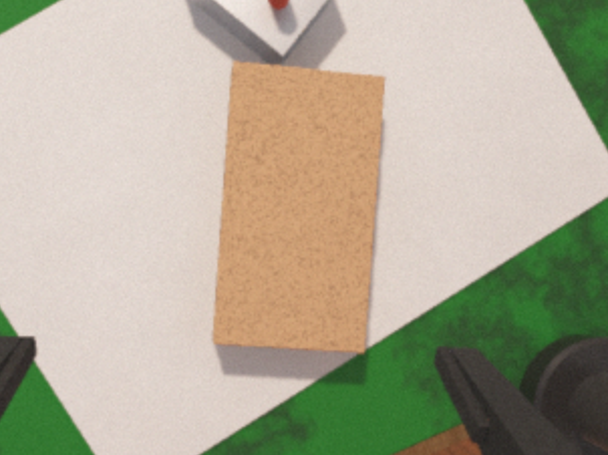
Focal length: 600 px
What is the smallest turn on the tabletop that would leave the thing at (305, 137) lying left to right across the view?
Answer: 86 degrees
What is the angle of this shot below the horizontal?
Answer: 80 degrees
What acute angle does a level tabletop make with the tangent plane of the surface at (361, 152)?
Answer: 0 degrees
